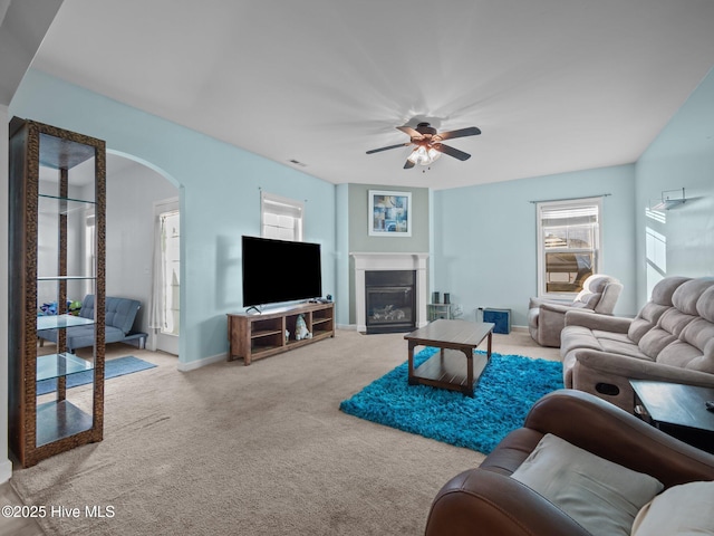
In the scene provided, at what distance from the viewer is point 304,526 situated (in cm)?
145

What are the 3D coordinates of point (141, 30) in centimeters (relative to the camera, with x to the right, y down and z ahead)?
(-140, -153, 213)

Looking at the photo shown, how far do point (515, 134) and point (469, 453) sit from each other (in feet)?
11.1

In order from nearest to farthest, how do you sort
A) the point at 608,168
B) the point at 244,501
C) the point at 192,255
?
1. the point at 244,501
2. the point at 192,255
3. the point at 608,168

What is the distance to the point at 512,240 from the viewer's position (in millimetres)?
5828

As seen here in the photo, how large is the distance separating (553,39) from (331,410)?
308 centimetres

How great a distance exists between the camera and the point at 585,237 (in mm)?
5332

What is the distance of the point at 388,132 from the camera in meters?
3.72

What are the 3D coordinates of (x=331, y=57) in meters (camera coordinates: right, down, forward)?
(-0.18, -1.52, 2.38)

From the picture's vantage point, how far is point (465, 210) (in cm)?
626

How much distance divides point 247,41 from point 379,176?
3485mm

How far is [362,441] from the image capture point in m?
2.15

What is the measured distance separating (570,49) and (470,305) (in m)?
4.57

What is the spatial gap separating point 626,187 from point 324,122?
4.64 m

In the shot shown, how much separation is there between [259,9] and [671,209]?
13.8ft

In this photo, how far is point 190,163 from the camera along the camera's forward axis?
11.9ft

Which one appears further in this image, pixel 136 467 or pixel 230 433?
pixel 230 433

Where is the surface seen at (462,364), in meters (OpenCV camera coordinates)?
(1.09, 0.99, 3.39)

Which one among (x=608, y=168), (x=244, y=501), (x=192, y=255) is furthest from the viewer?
(x=608, y=168)

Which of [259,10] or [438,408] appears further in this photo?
[438,408]

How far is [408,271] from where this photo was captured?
6.05 meters

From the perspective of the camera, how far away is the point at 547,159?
4.66 meters

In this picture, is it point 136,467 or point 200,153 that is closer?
point 136,467
